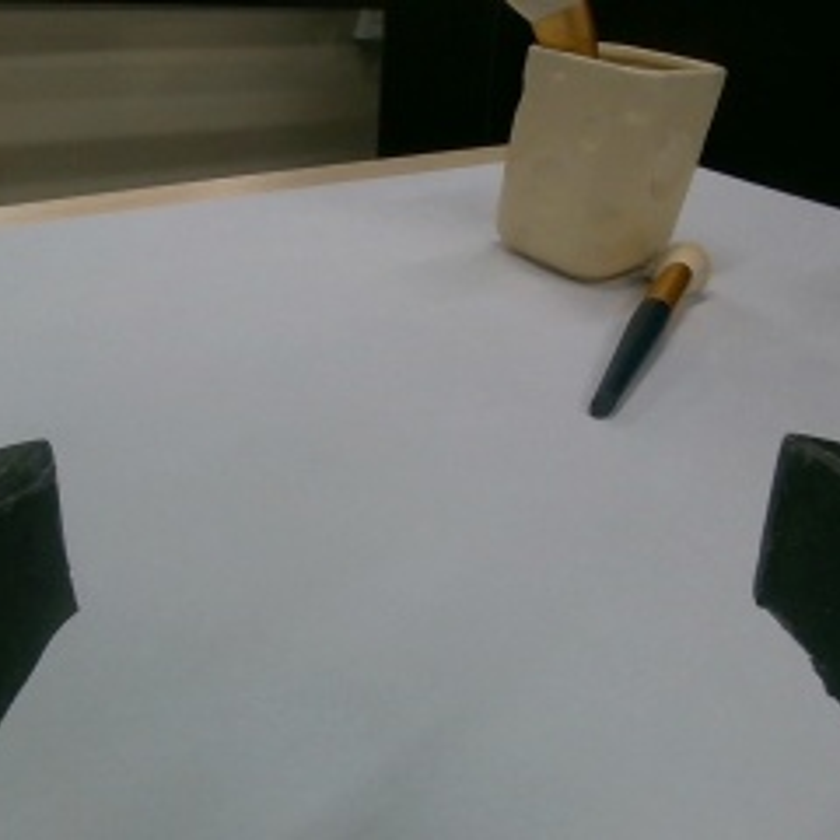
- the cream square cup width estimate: 9.4 cm
